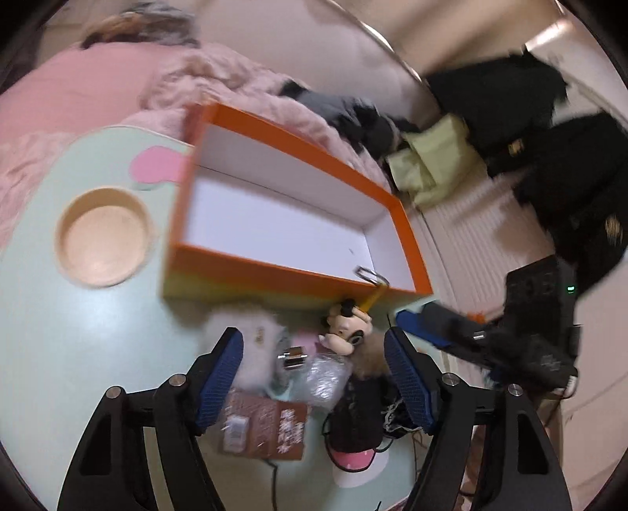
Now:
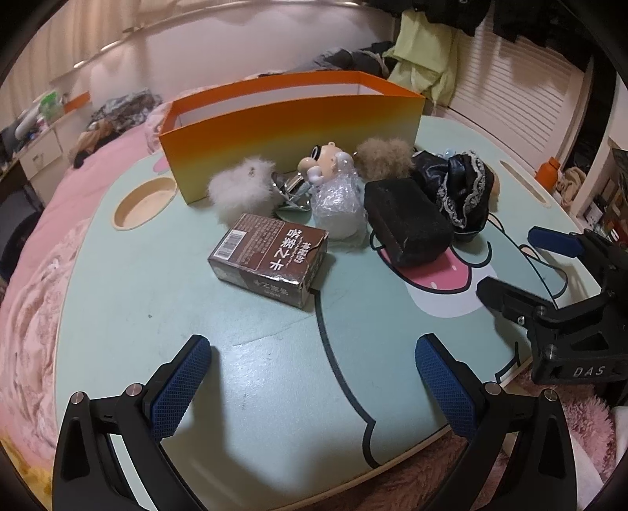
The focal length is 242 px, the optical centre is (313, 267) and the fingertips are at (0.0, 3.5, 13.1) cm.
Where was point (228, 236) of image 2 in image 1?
[231, 424]
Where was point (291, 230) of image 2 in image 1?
[283, 411]
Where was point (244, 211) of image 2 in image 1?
[238, 391]
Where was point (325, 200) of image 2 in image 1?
[316, 389]
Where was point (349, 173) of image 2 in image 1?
[346, 363]
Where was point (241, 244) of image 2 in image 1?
[247, 432]
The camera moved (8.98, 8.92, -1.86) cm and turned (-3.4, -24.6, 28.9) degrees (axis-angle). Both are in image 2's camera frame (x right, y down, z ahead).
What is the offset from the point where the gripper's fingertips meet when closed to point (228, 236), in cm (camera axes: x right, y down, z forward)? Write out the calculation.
Match in image 1: (231, 424)
Lens distortion: large, but it mostly cancels out here
Without the rotation = (231, 424) rotated by (3.4, 24.6, -28.9) degrees = (415, 401)
Disparity in x = 415 − 228 = 187 px
Pixels from centre = 415 − 313 = 102 px
Depth = (focal length × move right − pixels from centre × move ahead) ÷ disparity = (242 × 8.98 − 102 × (-1.86)) ÷ 187 = (2173.16 − (-189.72)) ÷ 187 = 2362.88 ÷ 187 = 12.6 cm
Right of the camera ≈ -4.7 cm
Down from the camera ≈ -1.7 cm
Offset = (right, down, depth) − fingertips = (-4.7, -1.7, 12.6) − (0.0, 3.5, 13.1) = (-4.7, -5.2, -0.5) cm
Between the fingers? no
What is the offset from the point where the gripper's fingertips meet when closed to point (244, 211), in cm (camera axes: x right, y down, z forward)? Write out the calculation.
Match in image 1: (238, 391)
Lens distortion: large, but it mostly cancels out here
Without the rotation = (238, 391) rotated by (3.4, 24.6, -28.9) degrees = (405, 370)
Disparity in x = 405 − 244 = 161 px
Pixels from centre = 405 − 313 = 92 px
Depth = (focal length × move right − pixels from centre × move ahead) ÷ disparity = (242 × 8.98 − 92 × (-1.86)) ÷ 161 = (2173.16 − (-171.12)) ÷ 161 = 2344.28 ÷ 161 = 14.6 cm
Right of the camera ≈ -4.4 cm
Down from the camera ≈ -3.5 cm
Offset = (right, down, depth) − fingertips = (-4.4, -3.5, 14.6) − (0.0, 3.5, 13.1) = (-4.4, -7.0, 1.5) cm
Between the fingers? no
